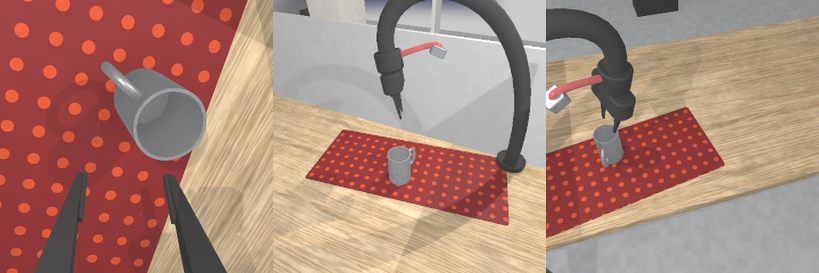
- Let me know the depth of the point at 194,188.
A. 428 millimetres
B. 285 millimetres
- A
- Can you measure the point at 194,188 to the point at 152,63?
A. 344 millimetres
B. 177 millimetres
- B
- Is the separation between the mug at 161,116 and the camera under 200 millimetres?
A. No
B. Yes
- A
